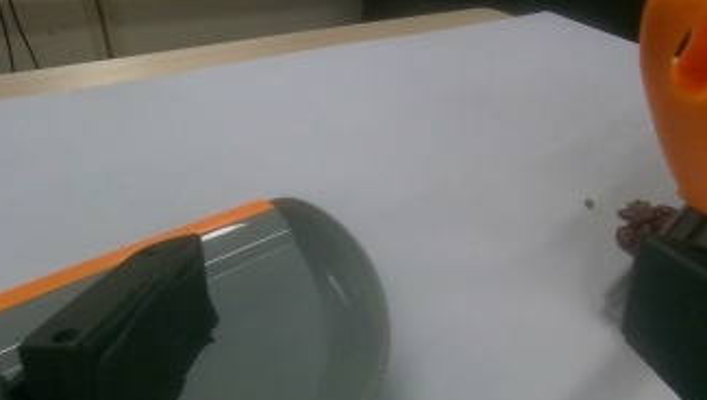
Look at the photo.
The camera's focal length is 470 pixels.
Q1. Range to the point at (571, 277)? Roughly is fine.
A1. Maybe 0.24 m.

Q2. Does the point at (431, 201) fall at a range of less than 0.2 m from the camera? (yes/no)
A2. No

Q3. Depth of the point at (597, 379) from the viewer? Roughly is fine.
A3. I'd say 0.19 m.

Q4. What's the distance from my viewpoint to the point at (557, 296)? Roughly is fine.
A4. Maybe 0.23 m.

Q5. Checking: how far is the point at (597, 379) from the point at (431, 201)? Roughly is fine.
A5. Approximately 0.13 m.

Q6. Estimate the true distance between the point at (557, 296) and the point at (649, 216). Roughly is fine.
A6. They're about 0.11 m apart.

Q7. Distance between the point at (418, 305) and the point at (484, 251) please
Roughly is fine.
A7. I'd say 0.06 m.

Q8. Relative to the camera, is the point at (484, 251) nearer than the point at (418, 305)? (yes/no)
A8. No

